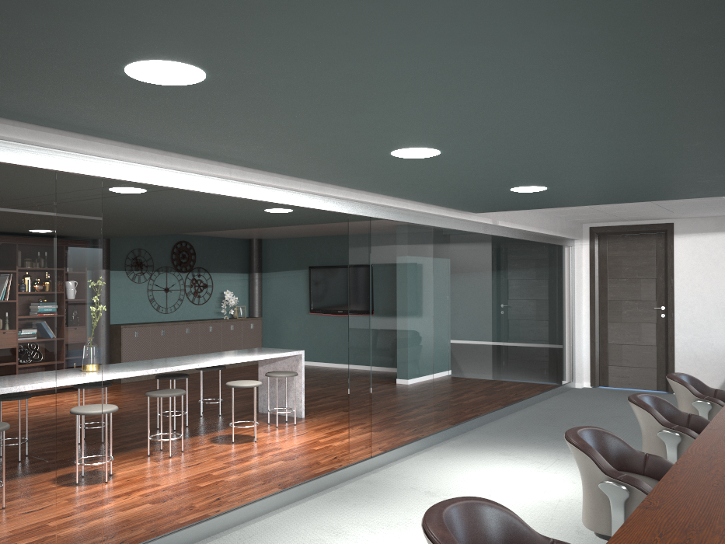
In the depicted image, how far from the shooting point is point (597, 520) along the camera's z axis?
2.67 metres

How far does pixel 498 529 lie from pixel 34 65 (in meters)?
1.93

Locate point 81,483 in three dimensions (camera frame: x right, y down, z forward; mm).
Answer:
(-1281, 967, 3117)

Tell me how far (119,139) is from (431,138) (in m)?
1.42

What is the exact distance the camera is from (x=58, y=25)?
176 cm

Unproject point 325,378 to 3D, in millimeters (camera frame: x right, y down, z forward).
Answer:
(-544, 1578, 10224)

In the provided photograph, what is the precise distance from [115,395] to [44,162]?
627 cm

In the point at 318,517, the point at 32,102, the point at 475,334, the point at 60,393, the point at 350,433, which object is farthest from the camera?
the point at 475,334

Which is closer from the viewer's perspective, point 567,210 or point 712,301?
point 567,210

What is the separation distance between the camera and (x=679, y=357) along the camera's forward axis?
8.63 metres

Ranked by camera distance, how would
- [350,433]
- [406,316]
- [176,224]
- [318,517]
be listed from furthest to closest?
[176,224] > [406,316] > [350,433] > [318,517]

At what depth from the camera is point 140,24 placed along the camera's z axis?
1757 millimetres

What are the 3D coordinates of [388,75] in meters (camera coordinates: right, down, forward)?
(0.08, -0.62, 2.20)

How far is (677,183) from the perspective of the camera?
4554mm

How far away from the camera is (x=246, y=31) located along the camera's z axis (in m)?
1.81

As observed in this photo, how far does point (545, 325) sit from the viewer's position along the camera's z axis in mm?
8300

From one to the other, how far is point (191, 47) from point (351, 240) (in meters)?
3.07

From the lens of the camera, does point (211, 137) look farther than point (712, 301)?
No

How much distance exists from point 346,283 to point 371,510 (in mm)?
7293

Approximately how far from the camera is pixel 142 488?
462cm

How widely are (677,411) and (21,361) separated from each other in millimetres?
3350

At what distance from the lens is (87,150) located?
10.0ft

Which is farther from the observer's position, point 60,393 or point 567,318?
point 567,318
